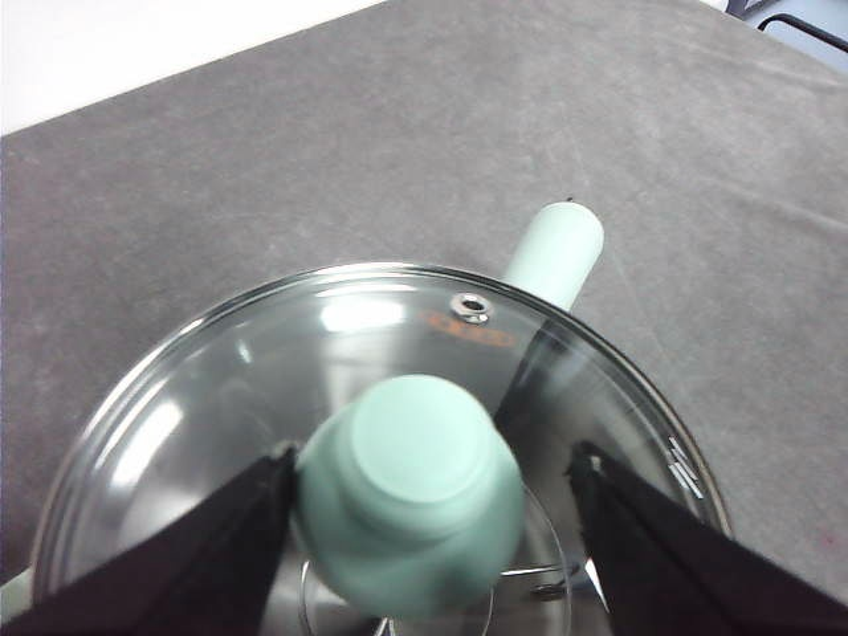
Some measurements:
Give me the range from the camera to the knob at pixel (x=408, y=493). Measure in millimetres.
~106 mm.
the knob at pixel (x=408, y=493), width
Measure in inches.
~1.8 in.
